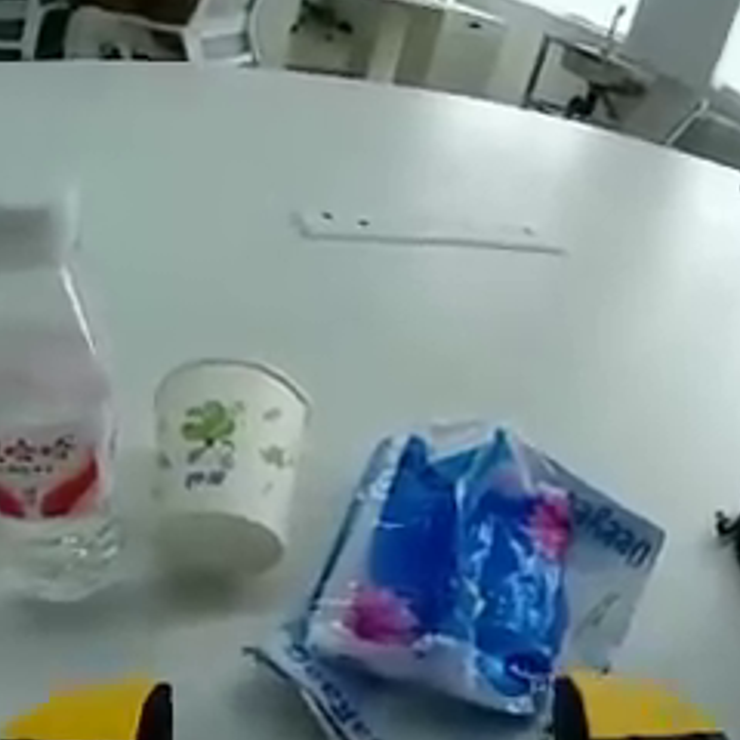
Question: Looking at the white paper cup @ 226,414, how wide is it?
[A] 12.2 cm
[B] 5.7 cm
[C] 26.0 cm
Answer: B

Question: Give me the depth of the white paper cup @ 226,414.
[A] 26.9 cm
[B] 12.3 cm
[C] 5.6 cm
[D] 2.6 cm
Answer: A

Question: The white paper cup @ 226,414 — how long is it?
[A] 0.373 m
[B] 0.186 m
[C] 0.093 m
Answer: C

